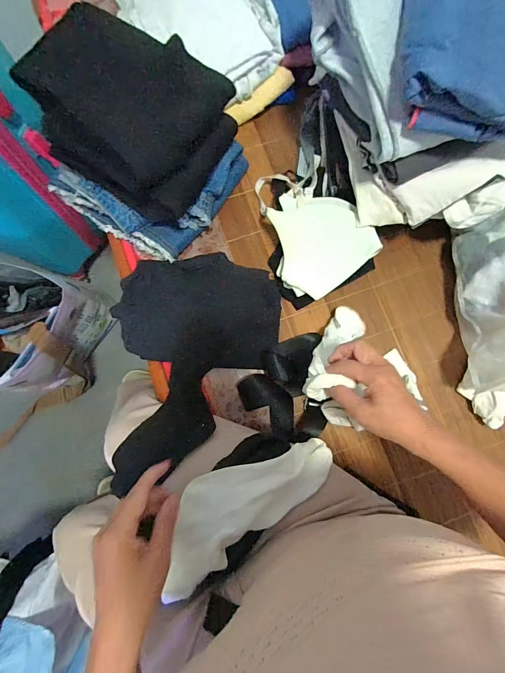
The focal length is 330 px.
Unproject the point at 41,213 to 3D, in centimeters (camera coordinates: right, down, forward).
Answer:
(-52.1, -30.2, 83.9)

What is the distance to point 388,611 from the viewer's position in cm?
19.6

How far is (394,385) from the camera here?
1.142 feet

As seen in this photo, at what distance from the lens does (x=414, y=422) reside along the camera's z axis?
0.33m

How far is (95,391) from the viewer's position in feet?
3.40

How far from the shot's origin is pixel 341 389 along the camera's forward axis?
1.215ft

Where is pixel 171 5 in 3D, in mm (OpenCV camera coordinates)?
(-135, -553, 576)

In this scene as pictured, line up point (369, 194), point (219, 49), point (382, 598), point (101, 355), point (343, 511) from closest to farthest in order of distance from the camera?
point (382, 598)
point (343, 511)
point (369, 194)
point (219, 49)
point (101, 355)

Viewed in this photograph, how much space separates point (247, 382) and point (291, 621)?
0.35m

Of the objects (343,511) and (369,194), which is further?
(369,194)

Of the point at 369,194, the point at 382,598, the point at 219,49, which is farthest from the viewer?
the point at 219,49

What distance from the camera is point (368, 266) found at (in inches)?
22.17

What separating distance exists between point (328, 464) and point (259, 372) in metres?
0.19

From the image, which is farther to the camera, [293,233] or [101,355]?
[101,355]

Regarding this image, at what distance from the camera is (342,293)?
0.57m

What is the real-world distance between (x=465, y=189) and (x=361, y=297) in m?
0.21

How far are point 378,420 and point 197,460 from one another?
243mm

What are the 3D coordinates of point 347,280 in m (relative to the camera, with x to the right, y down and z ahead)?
(0.153, -0.088, 0.533)

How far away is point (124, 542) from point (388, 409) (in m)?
0.28

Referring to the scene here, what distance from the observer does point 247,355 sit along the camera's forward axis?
0.56 metres

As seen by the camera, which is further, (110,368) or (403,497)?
(110,368)

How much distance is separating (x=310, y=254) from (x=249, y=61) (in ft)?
1.09

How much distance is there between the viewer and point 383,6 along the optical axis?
377 mm
